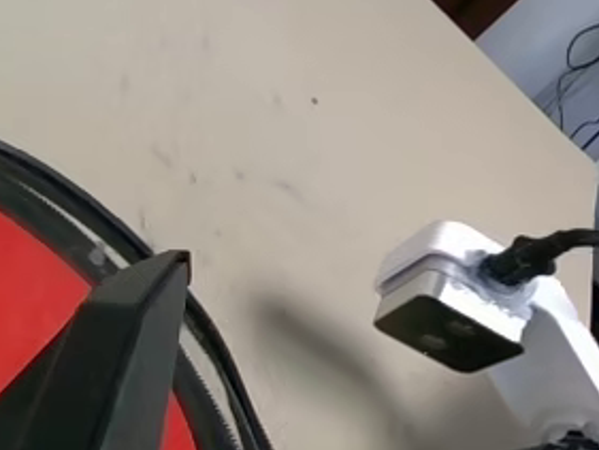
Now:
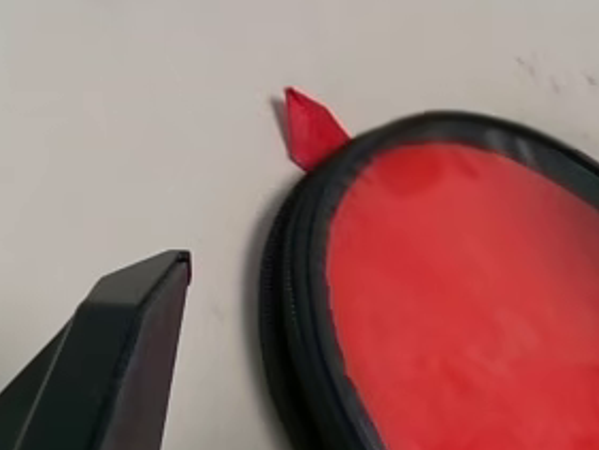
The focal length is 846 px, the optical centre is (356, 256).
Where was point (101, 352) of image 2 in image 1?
on the gripper
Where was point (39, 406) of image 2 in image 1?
on the gripper
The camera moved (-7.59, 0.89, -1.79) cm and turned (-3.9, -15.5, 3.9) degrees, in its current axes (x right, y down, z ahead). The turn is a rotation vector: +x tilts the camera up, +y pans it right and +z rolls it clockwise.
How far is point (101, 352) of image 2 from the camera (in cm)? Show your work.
Same point in image 1: it moves with the camera, so can't triangulate
Depth by eye ≈ 9.3 cm
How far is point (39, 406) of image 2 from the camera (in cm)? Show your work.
Same point in image 1: it moves with the camera, so can't triangulate
Depth by eye ≈ 8.5 cm
